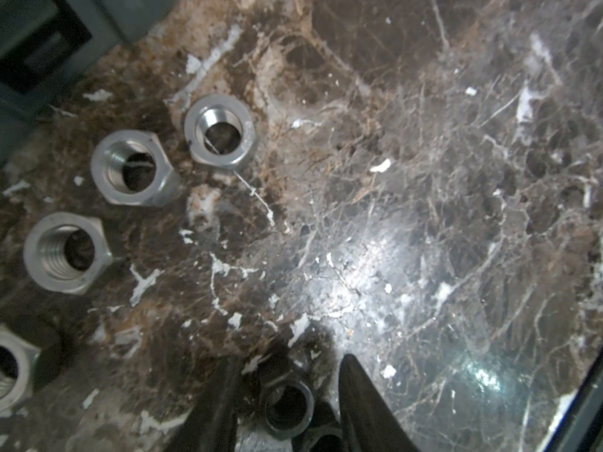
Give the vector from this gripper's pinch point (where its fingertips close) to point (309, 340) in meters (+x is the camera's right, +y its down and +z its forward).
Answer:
(0.008, -0.007, 0.010)

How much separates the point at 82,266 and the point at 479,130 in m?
0.17

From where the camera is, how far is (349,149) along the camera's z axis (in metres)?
0.11

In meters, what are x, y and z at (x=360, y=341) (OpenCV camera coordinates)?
(0.025, 0.045, 0.109)

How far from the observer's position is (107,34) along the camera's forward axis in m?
0.08

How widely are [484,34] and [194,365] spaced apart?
18.9cm

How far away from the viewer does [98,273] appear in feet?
0.25

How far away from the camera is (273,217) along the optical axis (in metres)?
0.10

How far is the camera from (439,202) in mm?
118

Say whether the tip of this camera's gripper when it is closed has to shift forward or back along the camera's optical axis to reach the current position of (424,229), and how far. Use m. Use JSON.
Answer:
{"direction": "forward", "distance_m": 0.022}

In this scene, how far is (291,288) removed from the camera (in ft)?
0.34

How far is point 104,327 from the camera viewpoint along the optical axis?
3.49 inches

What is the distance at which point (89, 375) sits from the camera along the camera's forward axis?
87 mm

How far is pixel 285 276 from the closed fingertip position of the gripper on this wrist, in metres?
0.03

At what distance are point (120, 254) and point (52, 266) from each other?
19mm

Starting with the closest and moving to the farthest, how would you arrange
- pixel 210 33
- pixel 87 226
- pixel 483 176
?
pixel 87 226, pixel 210 33, pixel 483 176

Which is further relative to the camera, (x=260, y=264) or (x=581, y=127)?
(x=581, y=127)

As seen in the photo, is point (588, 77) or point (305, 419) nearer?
point (305, 419)

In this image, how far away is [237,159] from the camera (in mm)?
87

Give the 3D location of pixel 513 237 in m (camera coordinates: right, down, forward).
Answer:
(0.101, 0.005, 0.126)

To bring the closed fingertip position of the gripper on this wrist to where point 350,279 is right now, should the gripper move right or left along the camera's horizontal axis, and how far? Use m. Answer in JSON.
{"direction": "right", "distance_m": 0.026}

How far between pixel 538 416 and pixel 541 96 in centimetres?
14.5

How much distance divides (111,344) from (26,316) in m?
0.03

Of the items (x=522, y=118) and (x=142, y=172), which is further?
(x=522, y=118)

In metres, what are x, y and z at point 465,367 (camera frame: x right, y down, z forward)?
(0.074, 0.060, 0.119)

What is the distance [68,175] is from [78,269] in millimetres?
32

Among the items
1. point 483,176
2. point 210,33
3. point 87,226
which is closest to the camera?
point 87,226
